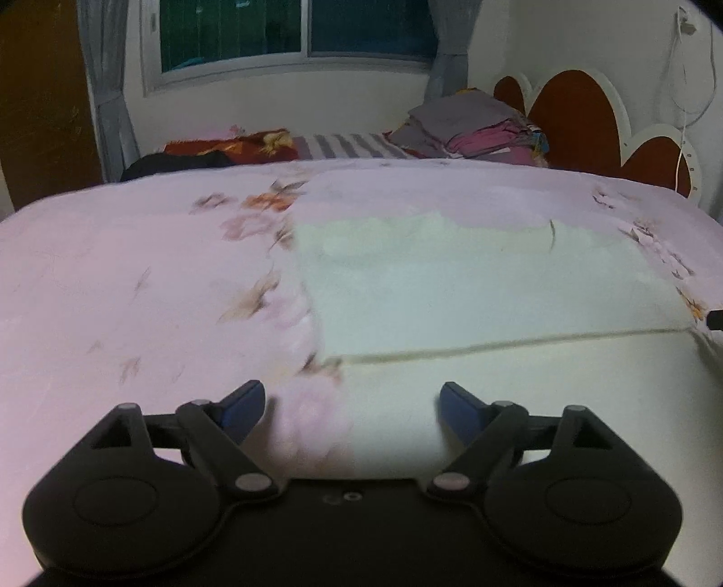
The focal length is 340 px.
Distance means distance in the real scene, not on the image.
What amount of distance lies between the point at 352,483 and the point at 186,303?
0.204 m

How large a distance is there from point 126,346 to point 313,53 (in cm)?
191.8

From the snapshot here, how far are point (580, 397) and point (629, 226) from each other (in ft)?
1.455

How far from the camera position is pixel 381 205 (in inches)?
13.72

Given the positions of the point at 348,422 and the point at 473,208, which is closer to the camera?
the point at 348,422

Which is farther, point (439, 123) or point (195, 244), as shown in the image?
point (439, 123)

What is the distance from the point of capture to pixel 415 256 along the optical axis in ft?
0.911

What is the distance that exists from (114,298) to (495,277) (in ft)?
1.016

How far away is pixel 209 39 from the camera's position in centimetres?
126.2

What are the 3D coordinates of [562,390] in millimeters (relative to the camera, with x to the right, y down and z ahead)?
(129, 54, 175)

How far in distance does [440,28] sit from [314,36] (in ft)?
2.366

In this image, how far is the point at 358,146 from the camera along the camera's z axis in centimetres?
154.3

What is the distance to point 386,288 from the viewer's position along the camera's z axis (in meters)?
0.241

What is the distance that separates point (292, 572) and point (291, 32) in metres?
2.053

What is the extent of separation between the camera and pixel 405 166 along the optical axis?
0.478 m

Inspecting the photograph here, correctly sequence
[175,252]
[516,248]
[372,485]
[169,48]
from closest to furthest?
[372,485] < [175,252] < [516,248] < [169,48]

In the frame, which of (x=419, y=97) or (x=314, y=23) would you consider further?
(x=419, y=97)

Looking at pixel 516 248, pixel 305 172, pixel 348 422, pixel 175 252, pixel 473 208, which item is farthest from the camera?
pixel 305 172

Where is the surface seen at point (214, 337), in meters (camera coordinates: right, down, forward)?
(-0.089, 0.022, 0.199)

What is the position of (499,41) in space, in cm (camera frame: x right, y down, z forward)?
(91.5, -166.8, 148.8)

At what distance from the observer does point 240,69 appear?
141.3 cm

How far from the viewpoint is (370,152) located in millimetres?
1453

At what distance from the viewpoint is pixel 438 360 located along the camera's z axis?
0.193 m
